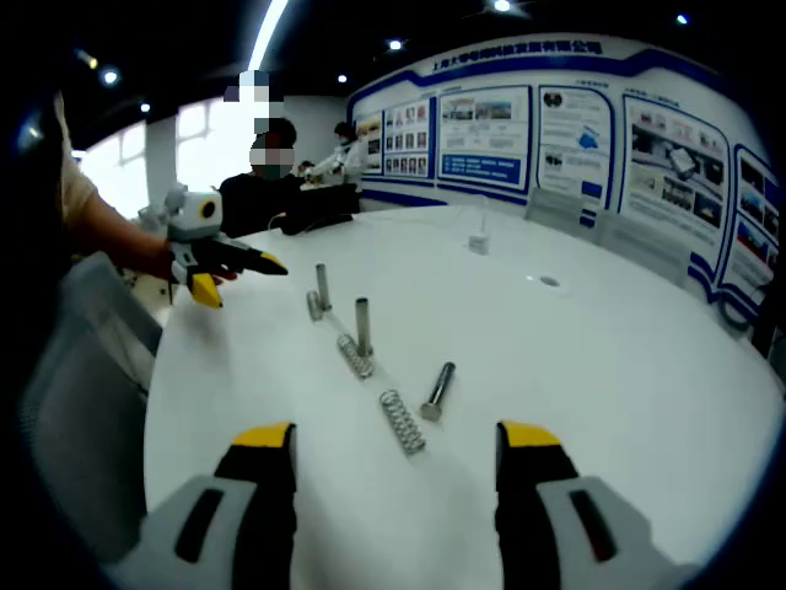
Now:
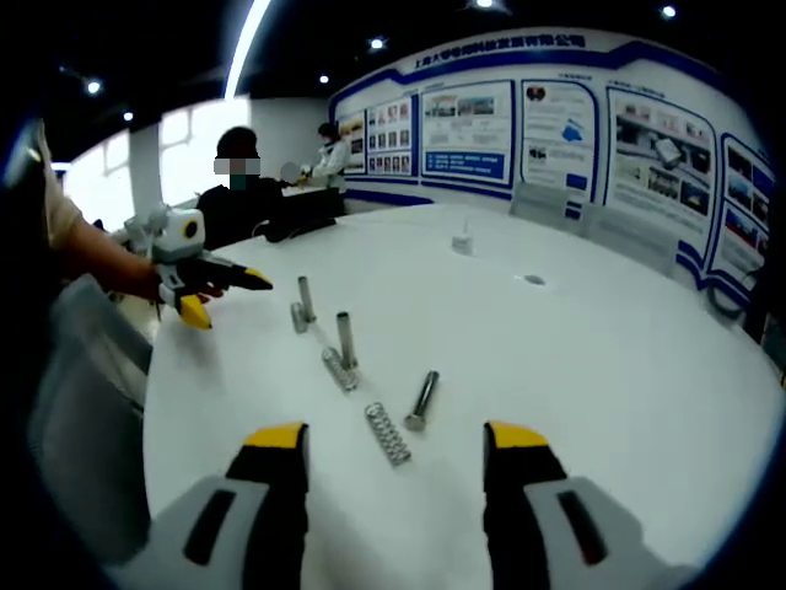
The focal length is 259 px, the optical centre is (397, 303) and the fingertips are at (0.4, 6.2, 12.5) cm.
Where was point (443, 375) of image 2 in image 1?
[458, 366]
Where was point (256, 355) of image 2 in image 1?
[268, 340]
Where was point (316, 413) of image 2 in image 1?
[327, 400]
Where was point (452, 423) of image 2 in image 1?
[468, 414]
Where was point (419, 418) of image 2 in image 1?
[435, 407]
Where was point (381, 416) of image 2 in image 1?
[396, 403]
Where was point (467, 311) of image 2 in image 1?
[482, 307]
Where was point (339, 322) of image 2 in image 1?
[358, 308]
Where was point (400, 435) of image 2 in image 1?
[416, 423]
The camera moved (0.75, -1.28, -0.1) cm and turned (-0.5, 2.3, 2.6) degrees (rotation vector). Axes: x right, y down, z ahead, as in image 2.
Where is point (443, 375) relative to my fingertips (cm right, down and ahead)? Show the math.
In image 1: (458, 366)
Lens distortion: small
Without the rotation = (458, 366) rotated by (0.5, -2.3, -2.6) degrees = (450, 361)
Parallax in y = 361 - 375 = -14 px
Pixels from centre = 361 - 303 = 58 px
Depth = (focal length × move down - pixels from centre × move ahead) / parallax = (259 × (-1.28) - 58 × (-0.1)) / (-14) = (-331.52 - (-5.8)) / (-14) = -325.72 / (-14) = 23.3 cm
Right of the camera ≈ 4.3 cm
Down from the camera ≈ 6.6 cm
Offset = (right, down, depth) - fingertips = (4.3, 6.6, 23.3) - (0.4, 6.2, 12.5) = (3.9, 0.4, 10.8) cm
Between the fingers? no
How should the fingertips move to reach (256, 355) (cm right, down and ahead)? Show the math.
In image 1: (268, 340)
Lens distortion: too large to triangulate
Depth by eye ≈ 25.3 cm
Right of the camera ≈ -15.6 cm
Down from the camera ≈ 5.8 cm
Offset = (right, down, depth) - fingertips = (-15.6, 5.8, 25.3) - (0.4, 6.2, 12.5) = (-16.0, -0.4, 12.8) cm
Between the fingers? no
